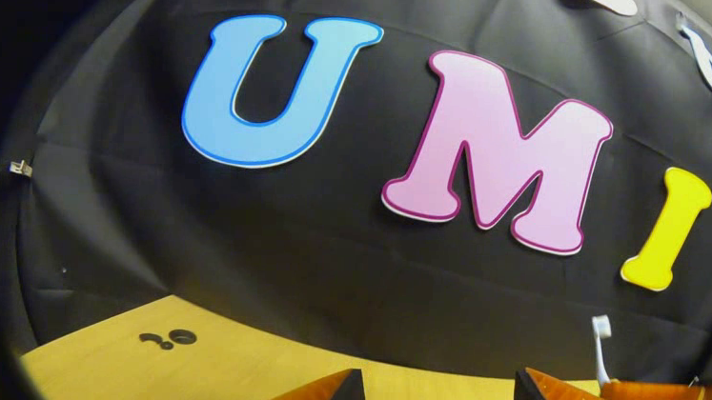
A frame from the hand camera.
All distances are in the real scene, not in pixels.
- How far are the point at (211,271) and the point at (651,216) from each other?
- around 86.3 cm
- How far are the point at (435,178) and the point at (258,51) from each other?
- around 40.2 cm
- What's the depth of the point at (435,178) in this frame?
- around 45.0 cm
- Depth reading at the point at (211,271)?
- around 51.7 cm
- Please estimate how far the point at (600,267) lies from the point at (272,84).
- around 68.7 cm
